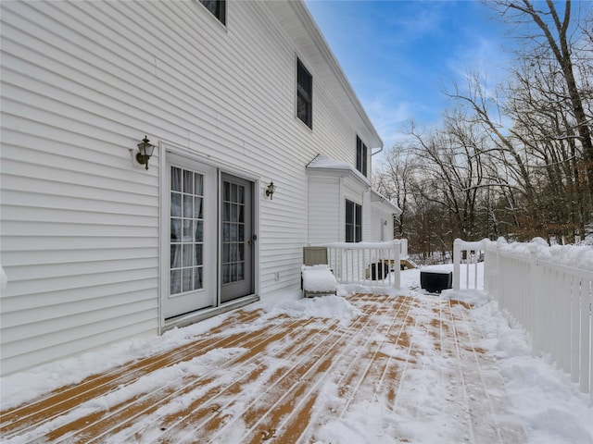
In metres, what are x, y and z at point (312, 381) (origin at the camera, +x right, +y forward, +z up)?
(0.11, 2.29, -1.13)

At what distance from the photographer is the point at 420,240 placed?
75.3 ft

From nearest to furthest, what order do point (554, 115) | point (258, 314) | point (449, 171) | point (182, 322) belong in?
point (182, 322)
point (258, 314)
point (554, 115)
point (449, 171)

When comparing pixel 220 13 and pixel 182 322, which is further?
pixel 220 13

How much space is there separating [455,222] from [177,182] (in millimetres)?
19770

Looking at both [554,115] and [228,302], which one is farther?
[554,115]

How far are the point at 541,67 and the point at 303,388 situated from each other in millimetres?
12645

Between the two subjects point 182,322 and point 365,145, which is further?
point 365,145

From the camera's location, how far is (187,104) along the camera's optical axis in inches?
146

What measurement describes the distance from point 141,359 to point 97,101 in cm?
219

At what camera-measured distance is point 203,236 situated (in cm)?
404

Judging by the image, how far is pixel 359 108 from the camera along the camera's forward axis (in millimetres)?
10148

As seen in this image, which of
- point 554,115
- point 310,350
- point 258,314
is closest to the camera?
point 310,350

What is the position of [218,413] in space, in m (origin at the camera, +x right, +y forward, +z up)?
(-0.45, 1.86, -1.11)

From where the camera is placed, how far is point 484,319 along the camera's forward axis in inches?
157

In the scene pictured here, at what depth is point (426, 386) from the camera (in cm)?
220

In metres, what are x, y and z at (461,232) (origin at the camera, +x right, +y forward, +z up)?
(9.52, 18.59, -0.61)

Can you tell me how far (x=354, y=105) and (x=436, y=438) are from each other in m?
9.52

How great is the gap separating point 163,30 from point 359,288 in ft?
15.9

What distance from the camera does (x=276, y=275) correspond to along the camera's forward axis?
5688 mm

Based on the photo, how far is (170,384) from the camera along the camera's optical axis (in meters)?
2.24

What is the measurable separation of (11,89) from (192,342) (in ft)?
8.00

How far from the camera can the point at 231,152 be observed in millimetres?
4480
